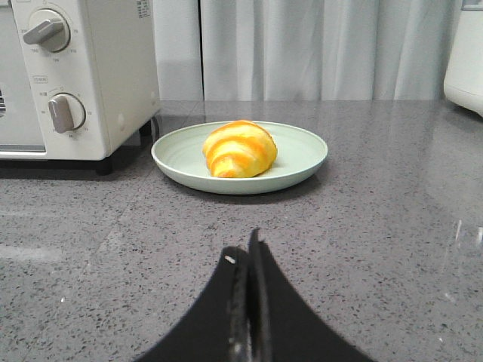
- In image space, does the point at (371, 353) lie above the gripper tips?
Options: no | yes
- no
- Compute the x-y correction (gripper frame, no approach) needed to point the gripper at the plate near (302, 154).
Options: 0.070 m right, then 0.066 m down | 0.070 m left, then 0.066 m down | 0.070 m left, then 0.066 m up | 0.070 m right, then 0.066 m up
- 0.070 m right, then 0.066 m down
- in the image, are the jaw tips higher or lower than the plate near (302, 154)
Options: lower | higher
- lower
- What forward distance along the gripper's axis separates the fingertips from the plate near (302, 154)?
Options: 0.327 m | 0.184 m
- 0.327 m
